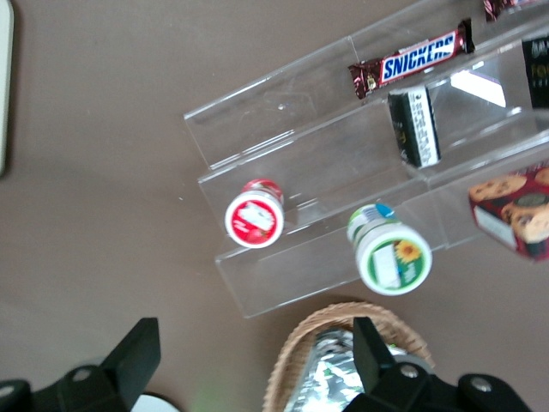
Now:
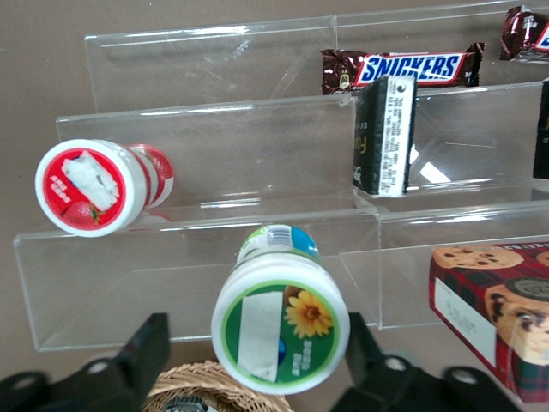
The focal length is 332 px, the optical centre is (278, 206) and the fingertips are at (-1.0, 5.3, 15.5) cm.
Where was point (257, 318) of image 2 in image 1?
[383, 260]
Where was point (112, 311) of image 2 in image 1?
[281, 284]
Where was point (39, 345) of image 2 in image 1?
[247, 314]
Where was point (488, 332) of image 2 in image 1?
[509, 231]
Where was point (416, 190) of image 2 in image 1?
[447, 148]
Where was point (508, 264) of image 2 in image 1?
[516, 188]
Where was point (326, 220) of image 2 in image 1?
[394, 193]
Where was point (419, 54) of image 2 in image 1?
[421, 44]
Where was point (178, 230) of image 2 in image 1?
[306, 227]
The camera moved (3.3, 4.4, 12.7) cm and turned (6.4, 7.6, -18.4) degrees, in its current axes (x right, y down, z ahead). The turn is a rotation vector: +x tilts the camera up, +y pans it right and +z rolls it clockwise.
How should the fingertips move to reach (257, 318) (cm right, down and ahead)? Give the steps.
Match in image 1: (383, 260)
Lens distortion: small
Corrected for the turn = (383, 260) rotated by (-6.4, -7.6, 18.4) degrees = (311, 320)
Disparity in x = 311 − 257 = 54 px
Pixels from centre = 311 − 278 = 33 px
Depth = (focal length × move right − pixels from centre × move ahead) / disparity = (332 × 3.3 − 33 × 12.7) / 54 = (1095.6 − 419.1) / 54 = 676.5 / 54 = 12.5 cm
Right of the camera = (x − centre x) × depth / focal length = (257 − 278) × 12.5 / 332 = -0.8 cm
Down from the camera = (y − centre y) × depth / focal length = (318 − 206) × 12.5 / 332 = 4.2 cm
From the fingertips = (right, down, depth) − fingertips = (-0.8, 4.2, 12.5) − (-1.0, 5.3, 15.5) = (0.2, -1.1, -3.0) cm
Is that point where the fingertips would close? maybe
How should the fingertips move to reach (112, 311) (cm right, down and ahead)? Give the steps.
Match in image 1: (281, 284)
Lens distortion: small
Corrected for the turn = (281, 284) rotated by (-6.4, -7.6, 18.4) degrees = (205, 315)
Disparity in x = 205 − 112 = 93 px
Pixels from centre = 205 − 278 = -73 px
Depth = (focal length × move right − pixels from centre × move ahead) / disparity = (332 × 3.3 − (-73) × 12.7) / 93 = (1095.6 − (-927.1)) / 93 = 2022.7 / 93 = 21.7 cm
Right of the camera = (x − centre x) × depth / focal length = (112 − 278) × 21.7 / 332 = -10.8 cm
Down from the camera = (y − centre y) × depth / focal length = (311 − 206) × 21.7 / 332 = 6.9 cm
From the fingertips = (right, down, depth) − fingertips = (-10.8, 6.9, 21.7) − (-1.0, 5.3, 15.5) = (-9.8, 1.6, 6.2) cm
Is that point where the fingertips would close? no
